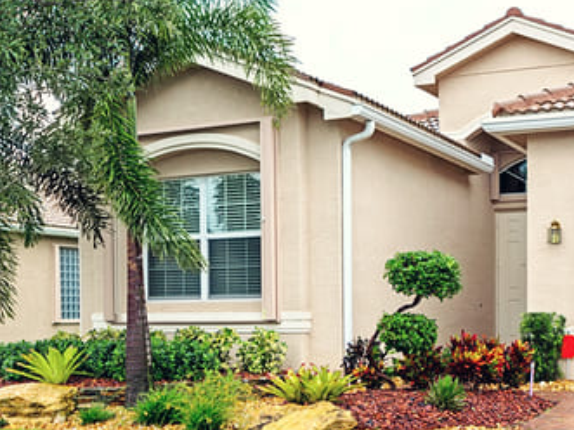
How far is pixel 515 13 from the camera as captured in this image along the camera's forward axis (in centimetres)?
1724

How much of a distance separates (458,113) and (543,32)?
7.45 feet

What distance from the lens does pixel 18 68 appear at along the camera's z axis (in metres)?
5.69

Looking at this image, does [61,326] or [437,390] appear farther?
[61,326]

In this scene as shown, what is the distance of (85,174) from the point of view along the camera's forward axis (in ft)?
29.8

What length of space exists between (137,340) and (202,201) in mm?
3131

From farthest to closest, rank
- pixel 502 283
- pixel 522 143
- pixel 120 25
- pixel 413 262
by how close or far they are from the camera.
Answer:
pixel 502 283 > pixel 522 143 > pixel 413 262 > pixel 120 25

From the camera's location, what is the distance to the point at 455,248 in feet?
50.1

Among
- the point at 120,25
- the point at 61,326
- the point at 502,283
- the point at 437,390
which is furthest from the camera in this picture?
the point at 61,326

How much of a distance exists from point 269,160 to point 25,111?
20.2 feet

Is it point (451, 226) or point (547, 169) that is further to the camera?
point (451, 226)

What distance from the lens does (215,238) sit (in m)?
13.1

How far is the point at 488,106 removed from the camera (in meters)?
17.7

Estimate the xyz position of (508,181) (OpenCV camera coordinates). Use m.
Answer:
(4.23, -0.64, 16.67)

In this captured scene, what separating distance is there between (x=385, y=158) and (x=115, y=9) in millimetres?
7743

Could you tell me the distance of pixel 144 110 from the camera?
13.6 metres

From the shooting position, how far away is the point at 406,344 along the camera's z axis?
35.2ft

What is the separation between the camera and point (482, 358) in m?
10.4

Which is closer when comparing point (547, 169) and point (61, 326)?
point (547, 169)

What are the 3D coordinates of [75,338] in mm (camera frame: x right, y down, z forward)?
(-3049, 1805, 12935)

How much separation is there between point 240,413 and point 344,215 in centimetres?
376

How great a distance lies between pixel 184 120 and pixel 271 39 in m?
2.77

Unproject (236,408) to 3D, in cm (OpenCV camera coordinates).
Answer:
(-52, 203, 923)
